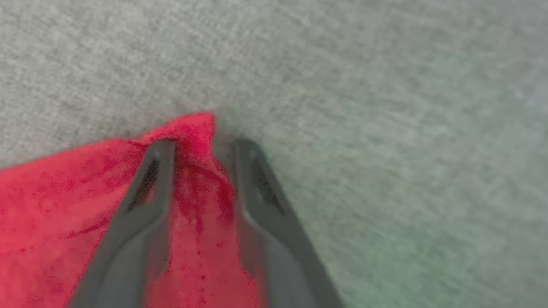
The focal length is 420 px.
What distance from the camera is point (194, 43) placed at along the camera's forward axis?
0.11 meters

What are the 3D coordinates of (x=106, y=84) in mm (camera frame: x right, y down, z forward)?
(-48, -20, 113)

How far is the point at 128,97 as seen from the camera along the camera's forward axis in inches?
4.54

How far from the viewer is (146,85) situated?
0.11m

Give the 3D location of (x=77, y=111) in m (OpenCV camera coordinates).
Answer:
(-0.058, -0.013, 0.116)

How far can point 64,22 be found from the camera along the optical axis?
10.7 centimetres

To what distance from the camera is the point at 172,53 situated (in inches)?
4.34

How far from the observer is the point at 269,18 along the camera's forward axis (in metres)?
0.10

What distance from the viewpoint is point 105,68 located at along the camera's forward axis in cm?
11.2

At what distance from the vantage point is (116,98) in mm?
115

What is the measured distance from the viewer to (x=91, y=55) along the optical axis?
110 mm
